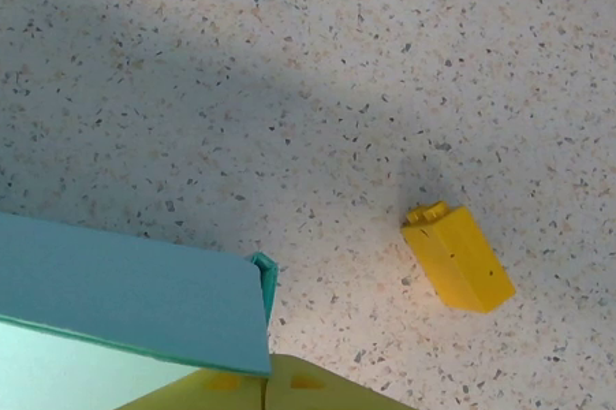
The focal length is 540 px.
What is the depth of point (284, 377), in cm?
8.1
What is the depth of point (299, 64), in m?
0.231
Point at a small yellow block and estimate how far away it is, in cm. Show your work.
Location: (458, 257)
Edge pixels: (424, 205), (489, 311)
Apparent size = sqrt((489 - 424)**2 + (311 - 205)**2) = 124 px
Real size ~ 4.5 cm
Distance = focal length * real size / apparent size = 540 * 4.5 / 124 = 19.6 cm
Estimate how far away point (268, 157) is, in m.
0.224
